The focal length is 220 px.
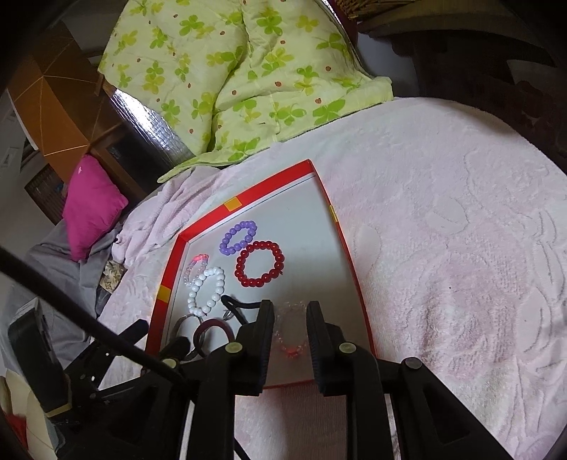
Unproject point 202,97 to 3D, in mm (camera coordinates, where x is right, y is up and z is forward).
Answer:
(-299, 534, 584)

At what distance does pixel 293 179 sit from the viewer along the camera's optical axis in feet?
1.001

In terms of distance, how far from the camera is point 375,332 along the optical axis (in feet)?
0.487

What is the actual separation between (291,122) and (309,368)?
0.598 metres

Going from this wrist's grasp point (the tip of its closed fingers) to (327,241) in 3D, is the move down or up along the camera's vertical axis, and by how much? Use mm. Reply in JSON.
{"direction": "up", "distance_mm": 45}

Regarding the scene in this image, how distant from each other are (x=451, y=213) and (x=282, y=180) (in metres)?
0.227

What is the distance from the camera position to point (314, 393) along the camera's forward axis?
138 millimetres

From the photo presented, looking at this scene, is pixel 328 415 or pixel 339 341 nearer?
pixel 339 341

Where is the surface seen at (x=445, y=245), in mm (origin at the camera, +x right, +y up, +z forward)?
(142, 4, 158)

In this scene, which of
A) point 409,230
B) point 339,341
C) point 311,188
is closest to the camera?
point 339,341

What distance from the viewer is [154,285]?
1.198ft

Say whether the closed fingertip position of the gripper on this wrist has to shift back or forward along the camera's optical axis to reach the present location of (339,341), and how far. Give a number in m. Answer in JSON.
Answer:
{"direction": "back", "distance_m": 0.046}

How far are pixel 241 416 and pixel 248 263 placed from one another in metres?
0.167

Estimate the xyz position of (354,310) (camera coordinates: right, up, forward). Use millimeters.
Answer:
(53, -49, 163)

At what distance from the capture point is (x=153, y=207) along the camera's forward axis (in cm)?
51.0

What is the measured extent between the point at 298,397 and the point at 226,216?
11.21 inches

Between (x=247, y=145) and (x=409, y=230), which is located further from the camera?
(x=247, y=145)

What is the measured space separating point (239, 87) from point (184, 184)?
1.288ft

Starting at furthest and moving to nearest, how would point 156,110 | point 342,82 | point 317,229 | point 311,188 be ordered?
point 156,110, point 342,82, point 311,188, point 317,229

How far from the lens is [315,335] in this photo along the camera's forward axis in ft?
0.289

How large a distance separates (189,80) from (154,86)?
0.186 m

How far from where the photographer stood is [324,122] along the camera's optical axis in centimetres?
44.8

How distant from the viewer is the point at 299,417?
129 mm

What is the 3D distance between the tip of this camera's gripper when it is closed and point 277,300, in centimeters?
7.6

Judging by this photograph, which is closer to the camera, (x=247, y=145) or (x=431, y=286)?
(x=431, y=286)

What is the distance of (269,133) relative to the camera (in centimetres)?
53.7

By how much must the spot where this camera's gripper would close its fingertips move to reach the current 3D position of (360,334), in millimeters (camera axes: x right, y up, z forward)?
(54, -27, 20)
